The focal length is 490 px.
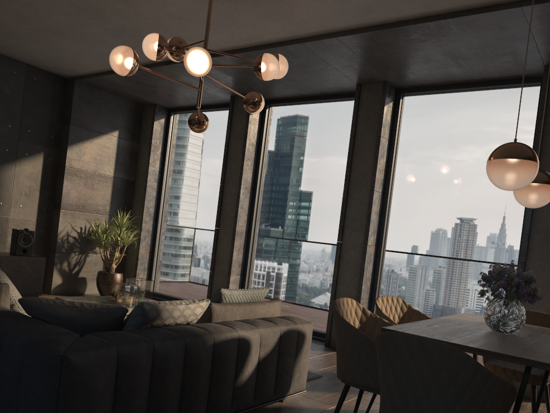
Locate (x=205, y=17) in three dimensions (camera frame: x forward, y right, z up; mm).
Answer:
(4622, -627, 1701)

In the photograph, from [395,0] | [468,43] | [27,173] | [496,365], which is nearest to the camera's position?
[496,365]

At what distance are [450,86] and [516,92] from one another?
2.14 ft

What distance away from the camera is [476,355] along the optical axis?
10.5ft

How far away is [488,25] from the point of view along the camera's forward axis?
13.1ft

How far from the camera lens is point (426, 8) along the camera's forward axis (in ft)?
13.0

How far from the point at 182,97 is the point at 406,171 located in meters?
3.46

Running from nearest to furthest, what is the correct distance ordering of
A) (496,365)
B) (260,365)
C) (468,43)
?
1. (260,365)
2. (496,365)
3. (468,43)

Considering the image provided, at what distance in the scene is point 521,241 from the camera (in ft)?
15.5

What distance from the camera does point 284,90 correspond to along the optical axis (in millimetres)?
6325

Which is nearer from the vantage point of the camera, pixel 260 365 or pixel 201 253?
pixel 260 365

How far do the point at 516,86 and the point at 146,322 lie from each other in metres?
4.33

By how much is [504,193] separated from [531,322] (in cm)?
168

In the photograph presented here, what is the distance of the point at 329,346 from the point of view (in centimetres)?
550

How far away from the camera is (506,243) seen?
190 inches

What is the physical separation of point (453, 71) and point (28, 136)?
538 centimetres

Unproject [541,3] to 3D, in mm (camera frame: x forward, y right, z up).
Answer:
(3594, 1875, 1424)

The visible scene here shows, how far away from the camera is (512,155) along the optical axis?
2374 millimetres

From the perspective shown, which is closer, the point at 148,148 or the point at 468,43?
the point at 468,43

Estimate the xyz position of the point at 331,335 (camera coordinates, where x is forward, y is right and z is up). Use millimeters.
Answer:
(5529, 642, -1476)

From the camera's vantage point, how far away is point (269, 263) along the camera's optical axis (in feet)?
21.3

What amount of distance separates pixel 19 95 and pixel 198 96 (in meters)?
4.01
